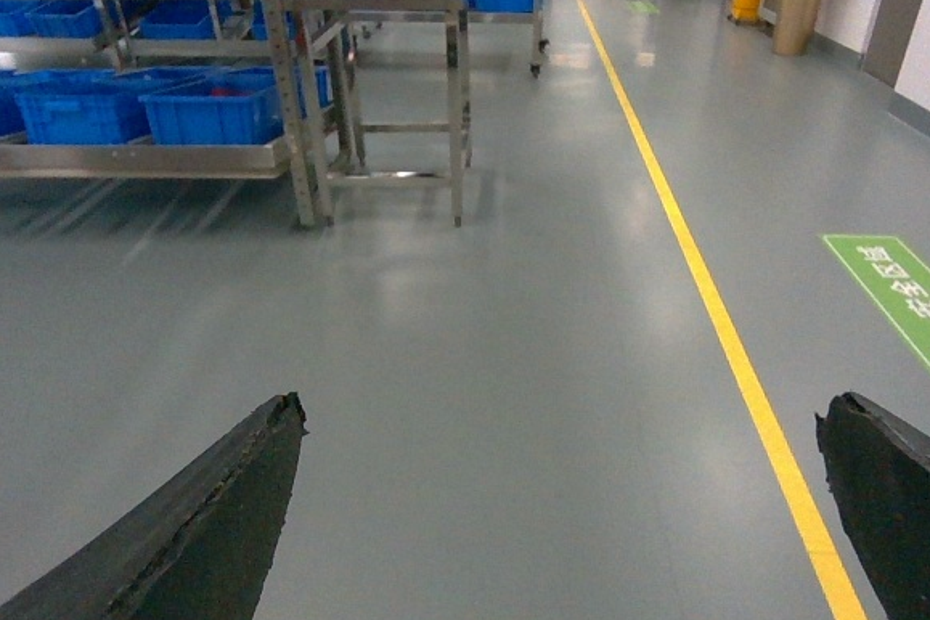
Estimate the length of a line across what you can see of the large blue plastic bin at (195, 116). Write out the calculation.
Real size ~ 39.6 cm
Endpoints: (149, 124), (279, 102)
Size in the image = sqrt((279 - 149)**2 + (124 - 102)**2) = 132 px
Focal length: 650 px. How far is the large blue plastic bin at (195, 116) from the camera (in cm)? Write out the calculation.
Depth = focal length * real size / size in the image = 650 * 39.6 / 132 = 195.0 cm
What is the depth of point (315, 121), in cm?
213.2
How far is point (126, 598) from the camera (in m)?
0.061
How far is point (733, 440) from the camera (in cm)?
143.0
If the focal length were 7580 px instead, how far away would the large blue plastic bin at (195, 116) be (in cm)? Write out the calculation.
Depth = focal length * real size / size in the image = 7580 * 39.6 / 132 = 2274.0 cm
